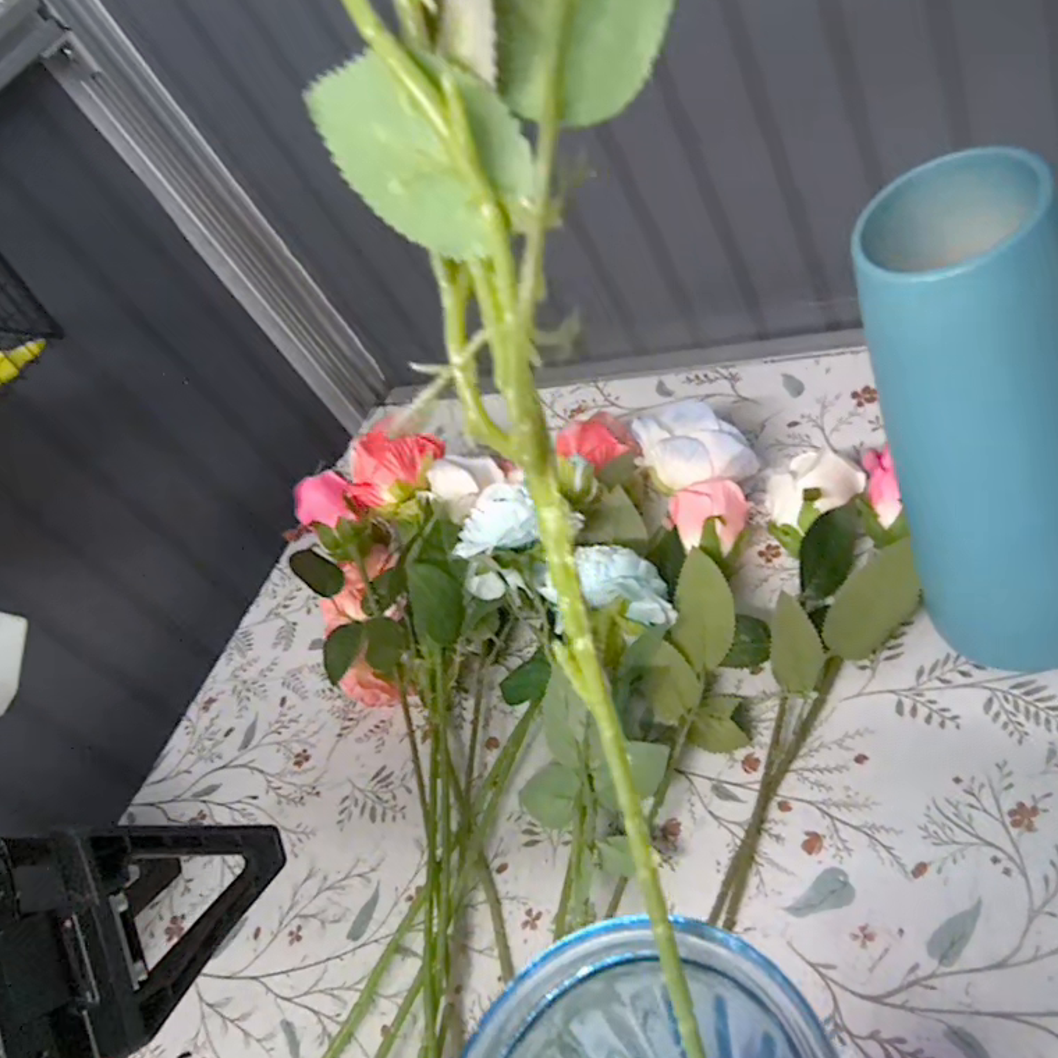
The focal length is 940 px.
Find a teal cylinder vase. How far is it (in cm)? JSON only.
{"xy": [980, 340], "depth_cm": 32.6}
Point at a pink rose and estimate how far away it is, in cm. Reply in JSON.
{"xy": [712, 503], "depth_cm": 56.2}
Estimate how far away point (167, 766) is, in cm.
72.3
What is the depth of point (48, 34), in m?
0.686
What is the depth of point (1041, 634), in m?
0.428
